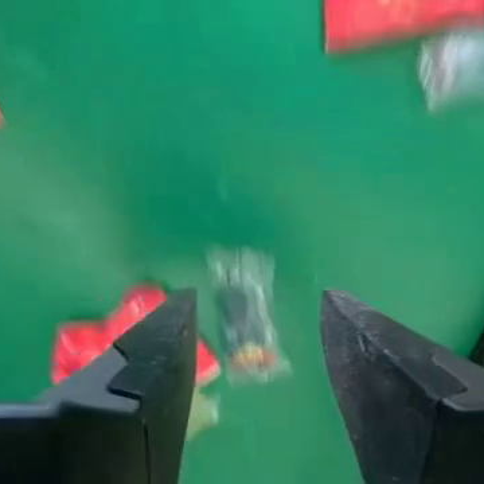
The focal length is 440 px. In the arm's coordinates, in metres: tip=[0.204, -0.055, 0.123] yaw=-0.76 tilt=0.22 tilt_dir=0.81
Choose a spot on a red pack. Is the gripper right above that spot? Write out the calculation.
Red pack: at (363, 22)
Spot straight below the gripper: (247, 237)
Offset right in the picture ≈ 0.059 m
Offset up in the picture ≈ 0.113 m
Picture right, in the arm's axes = (cos(yaw), sin(yaw)) = (cos(-0.76), sin(-0.76)) = (0.725, -0.689)
Picture up, in the arm's axes = (-sin(yaw), cos(yaw)) = (0.689, 0.725)
Move = offset right × picture right + offset up × picture up = 0.059 × (0.725, -0.689) + 0.113 × (0.689, 0.725) = (0.121, 0.041) m
New position = tip + move = (0.204, -0.055) + (0.121, 0.041) = (0.325, -0.014) m
Distance to move = √(0.121² + 0.041²) = 0.128 m
Lined up (within 0.02 m)? 0.128 ≥ 0.02, so no
